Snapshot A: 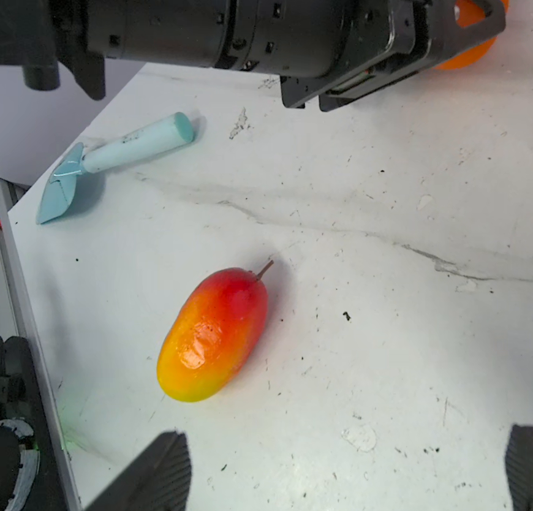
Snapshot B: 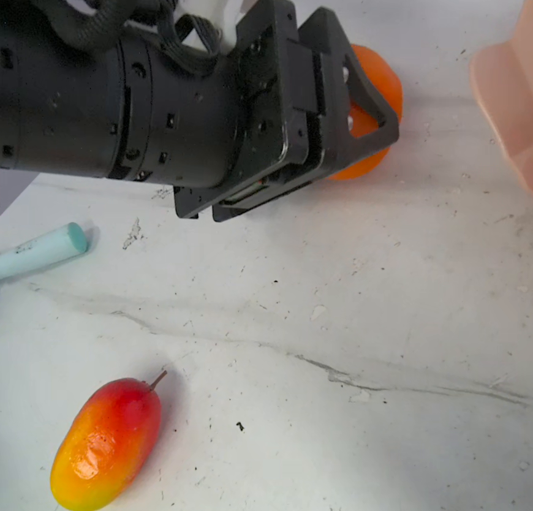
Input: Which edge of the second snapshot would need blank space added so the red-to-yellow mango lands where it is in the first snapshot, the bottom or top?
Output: bottom
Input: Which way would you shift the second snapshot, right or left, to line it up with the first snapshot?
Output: right
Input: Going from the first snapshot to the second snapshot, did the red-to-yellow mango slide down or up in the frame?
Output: down
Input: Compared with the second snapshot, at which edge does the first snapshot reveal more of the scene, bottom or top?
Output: bottom
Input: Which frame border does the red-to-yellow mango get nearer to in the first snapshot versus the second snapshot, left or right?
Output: right
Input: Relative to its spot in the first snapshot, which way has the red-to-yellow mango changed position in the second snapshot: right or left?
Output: left
